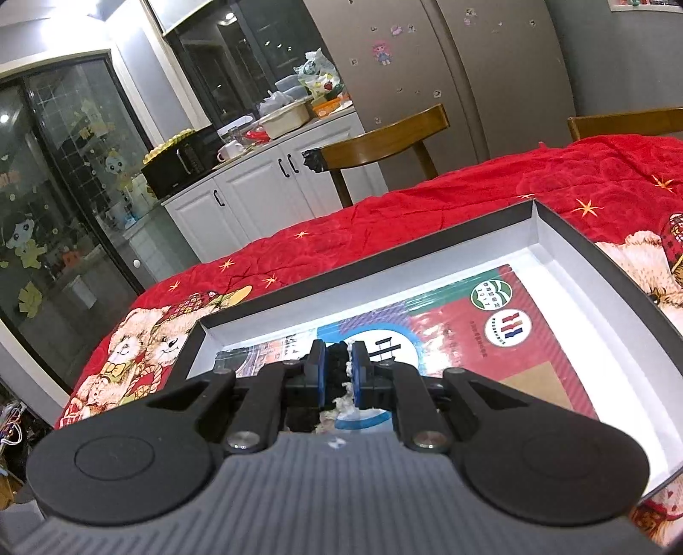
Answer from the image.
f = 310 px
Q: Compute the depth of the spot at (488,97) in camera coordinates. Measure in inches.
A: 38.7
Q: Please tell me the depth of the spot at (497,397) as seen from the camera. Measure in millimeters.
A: 72
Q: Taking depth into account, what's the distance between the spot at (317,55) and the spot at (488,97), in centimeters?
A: 98.0
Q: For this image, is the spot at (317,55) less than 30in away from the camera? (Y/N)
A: N
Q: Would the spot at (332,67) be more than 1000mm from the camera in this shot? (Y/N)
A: Y
